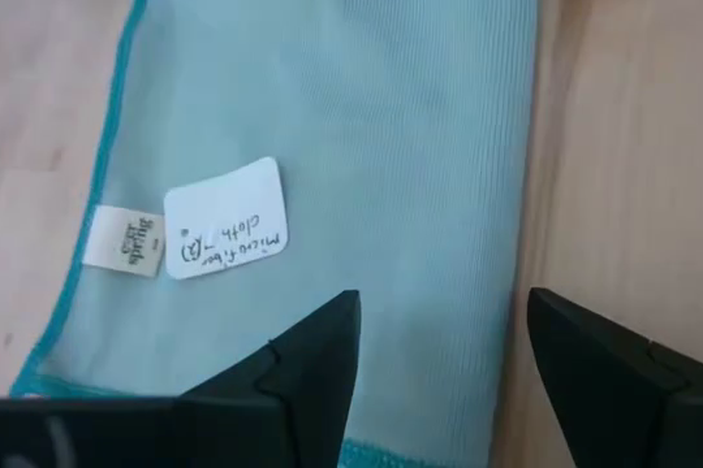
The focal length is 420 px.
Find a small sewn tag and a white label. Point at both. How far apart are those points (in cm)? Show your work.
Small sewn tag: at (126, 243), depth ~ 17.7 cm
White label: at (225, 234), depth ~ 15.7 cm
Gap across the image ~ 5.1 cm
Depth gap = 17.7 - 15.7 = 2.0 cm
Distance = sqrt(gap across the image**2 + depth gap**2) = sqrt(5.1**2 + 2.0**2) = 5.5 cm
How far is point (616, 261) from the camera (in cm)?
10.6
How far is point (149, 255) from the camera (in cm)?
17.0
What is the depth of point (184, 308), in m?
0.157
